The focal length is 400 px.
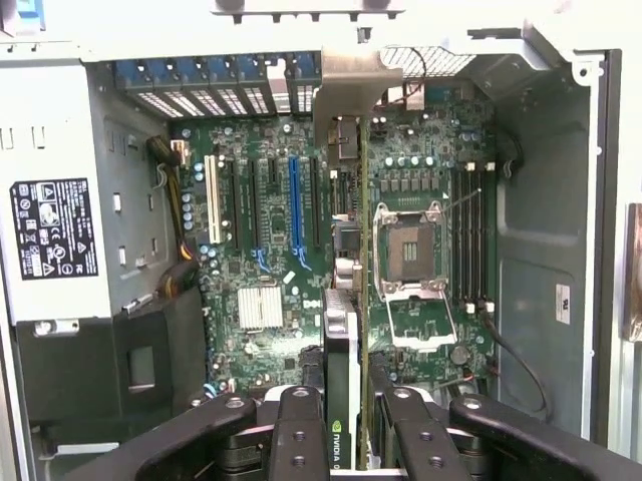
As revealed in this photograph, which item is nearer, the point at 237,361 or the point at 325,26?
the point at 325,26

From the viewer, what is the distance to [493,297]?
417 mm

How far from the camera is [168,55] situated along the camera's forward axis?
0.795ft

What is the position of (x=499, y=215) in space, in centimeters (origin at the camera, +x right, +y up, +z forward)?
(18.5, 3.1, 40.7)

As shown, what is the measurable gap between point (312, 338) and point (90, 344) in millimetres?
215

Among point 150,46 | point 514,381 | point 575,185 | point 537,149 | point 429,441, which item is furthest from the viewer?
point 514,381

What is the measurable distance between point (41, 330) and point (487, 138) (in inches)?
16.47

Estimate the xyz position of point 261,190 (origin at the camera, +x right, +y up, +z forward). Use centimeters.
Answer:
(-5.9, 5.5, 40.0)

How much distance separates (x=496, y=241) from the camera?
1.353ft

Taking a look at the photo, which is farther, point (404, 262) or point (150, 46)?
point (404, 262)

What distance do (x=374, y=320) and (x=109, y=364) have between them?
250 millimetres

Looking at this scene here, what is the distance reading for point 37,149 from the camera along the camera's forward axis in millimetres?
250

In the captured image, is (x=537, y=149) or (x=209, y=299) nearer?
(x=537, y=149)

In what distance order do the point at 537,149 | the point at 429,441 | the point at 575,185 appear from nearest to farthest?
1. the point at 429,441
2. the point at 575,185
3. the point at 537,149

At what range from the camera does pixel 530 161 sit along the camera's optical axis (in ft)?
1.141

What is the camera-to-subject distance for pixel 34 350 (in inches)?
10.29

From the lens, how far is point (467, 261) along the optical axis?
1.352 ft

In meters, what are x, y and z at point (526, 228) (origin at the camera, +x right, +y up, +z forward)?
(0.190, 0.015, 0.361)

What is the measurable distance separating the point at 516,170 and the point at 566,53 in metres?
0.138

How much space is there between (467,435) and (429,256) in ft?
1.065

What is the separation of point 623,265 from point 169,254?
14.50 inches

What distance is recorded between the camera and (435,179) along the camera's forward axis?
398mm

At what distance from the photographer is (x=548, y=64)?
10.38 inches
